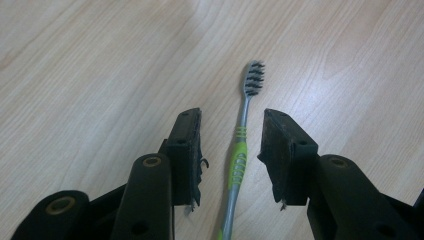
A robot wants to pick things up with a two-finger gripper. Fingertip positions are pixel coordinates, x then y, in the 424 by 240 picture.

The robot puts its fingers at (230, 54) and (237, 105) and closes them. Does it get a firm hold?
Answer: No

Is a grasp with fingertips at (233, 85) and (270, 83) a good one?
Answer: Yes

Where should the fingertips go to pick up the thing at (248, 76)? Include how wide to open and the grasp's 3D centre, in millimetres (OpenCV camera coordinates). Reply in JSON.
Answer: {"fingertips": [[231, 81], [272, 85]], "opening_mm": 35, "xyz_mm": [34, -31, 183]}

